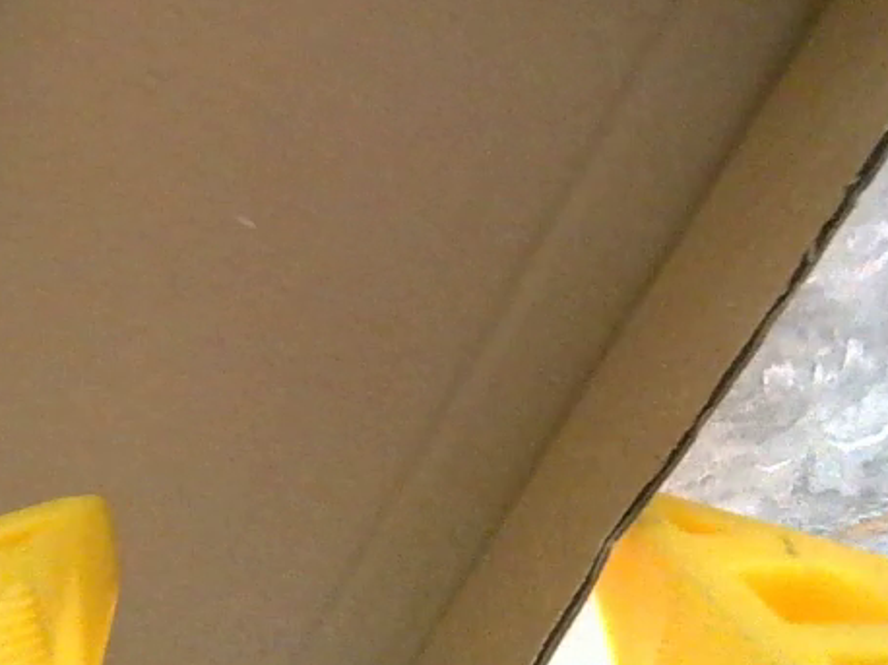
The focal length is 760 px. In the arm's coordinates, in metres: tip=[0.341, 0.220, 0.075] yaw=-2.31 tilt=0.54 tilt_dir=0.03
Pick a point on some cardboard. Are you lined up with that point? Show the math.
Cardboard: pixel (315, 223)
Going straight down, the gripper lands at: (466, 408)
Gap right in the image ≈ -0.029 m
Gap up in the image ≈ 0.036 m
Image right, in the arm's axes = (cos(yaw), sin(yaw)) = (cos(-2.31), sin(-2.31)) = (-0.674, -0.739)
Image up, in the arm's axes = (-sin(yaw), cos(yaw)) = (0.739, -0.674)
Move = gap right × image right + gap up × image up = -0.029 × (-0.674, -0.739) + 0.036 × (0.739, -0.674) = (0.046, -0.003) m
New position = tip + move = (0.341, 0.220) + (0.046, -0.003) = (0.387, 0.217) m
Distance to move = √(0.046² + (-0.003)²) = 0.046 m
Lined up (within 0.02 m)? 0.046 ≥ 0.02, so no
